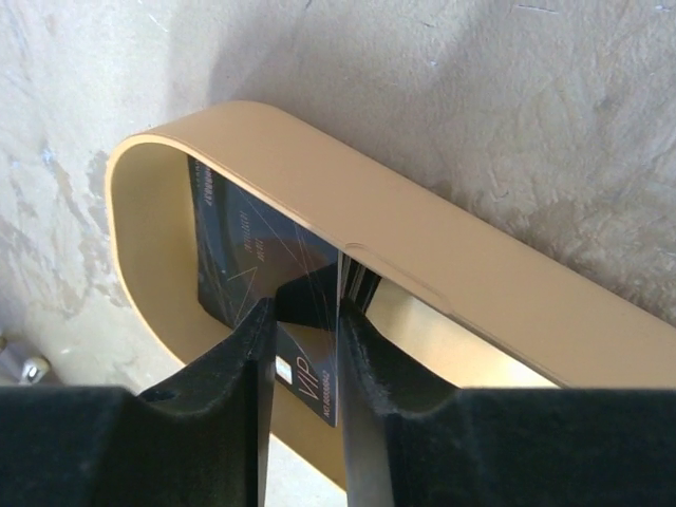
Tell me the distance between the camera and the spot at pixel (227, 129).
Roughly 0.121 m

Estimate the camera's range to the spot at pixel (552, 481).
Roughly 0.031 m

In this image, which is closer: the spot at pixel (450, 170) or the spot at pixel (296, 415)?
The spot at pixel (450, 170)

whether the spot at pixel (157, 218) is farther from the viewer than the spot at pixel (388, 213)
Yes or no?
Yes

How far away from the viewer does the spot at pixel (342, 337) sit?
Roughly 0.118 m

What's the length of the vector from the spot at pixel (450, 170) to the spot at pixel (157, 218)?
Roughly 0.102 m

